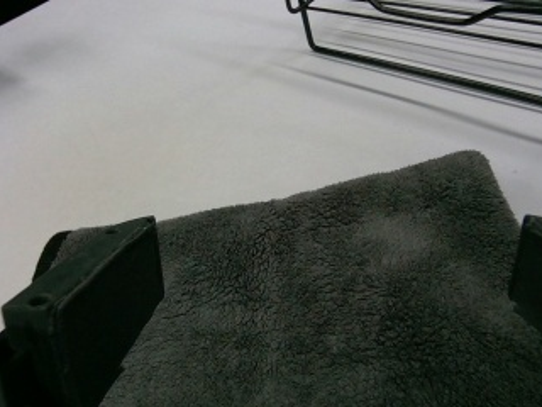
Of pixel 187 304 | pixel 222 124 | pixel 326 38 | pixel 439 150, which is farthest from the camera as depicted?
pixel 326 38

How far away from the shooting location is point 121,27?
1.352ft

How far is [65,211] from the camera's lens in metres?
0.236

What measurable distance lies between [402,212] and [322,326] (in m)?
0.062

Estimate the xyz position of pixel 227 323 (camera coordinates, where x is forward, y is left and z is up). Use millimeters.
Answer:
(153, 17, -49)

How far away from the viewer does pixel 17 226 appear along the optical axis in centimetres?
24.0

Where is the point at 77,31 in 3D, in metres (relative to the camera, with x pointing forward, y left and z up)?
(0.443, 0.224, 0.199)

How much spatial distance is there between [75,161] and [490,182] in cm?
26.1

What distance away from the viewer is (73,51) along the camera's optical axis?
1.326 feet

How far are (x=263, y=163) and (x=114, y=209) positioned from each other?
9.2cm

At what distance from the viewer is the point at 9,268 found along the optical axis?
0.712 ft

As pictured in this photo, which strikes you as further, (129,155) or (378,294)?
(129,155)

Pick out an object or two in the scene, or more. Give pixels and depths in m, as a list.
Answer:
- fluffy towel (349, 297): 0.144 m

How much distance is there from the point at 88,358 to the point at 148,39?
1.220 feet

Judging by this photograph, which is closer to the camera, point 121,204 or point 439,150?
point 439,150

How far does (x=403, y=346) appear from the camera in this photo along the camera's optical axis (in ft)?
0.418

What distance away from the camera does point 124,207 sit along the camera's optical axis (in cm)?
22.3

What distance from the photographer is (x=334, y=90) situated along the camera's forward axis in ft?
0.783
